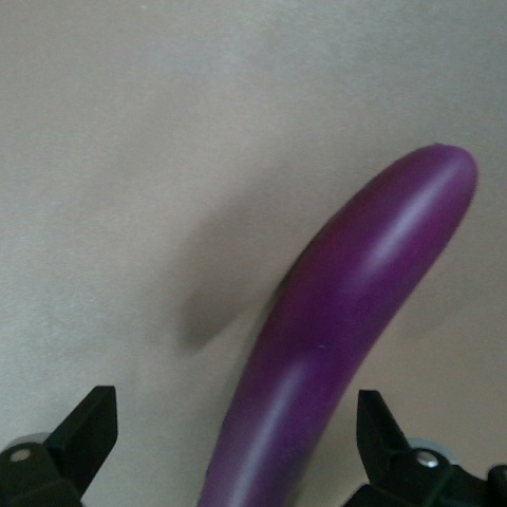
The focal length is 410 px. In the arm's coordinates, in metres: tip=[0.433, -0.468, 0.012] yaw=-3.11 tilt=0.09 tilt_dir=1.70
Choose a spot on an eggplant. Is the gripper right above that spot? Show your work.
Eggplant: at (363, 263)
Going straight down, the gripper lands at: (237, 412)
Error right in the image ≈ 0.044 m
Error up in the image ≈ 0.065 m
Image right, in the arm's axes = (cos(yaw), sin(yaw)) = (cos(-3.11), sin(-3.11)) = (-1.000, -0.032)
Image up, in the arm's axes = (-sin(yaw), cos(yaw)) = (0.032, -1.000)
Move = error right · image right + error up · image up = 0.044 · (-1.000, -0.032) + 0.065 · (0.032, -1.000) = (-0.042, -0.066) m
New position = tip + move = (0.433, -0.468) + (-0.042, -0.066) = (0.391, -0.534) m
Length of the move = √((-0.042)² + (-0.066)²) = 0.078 m
Lined up (within 0.02 m)? 0.078 ≥ 0.02, so no
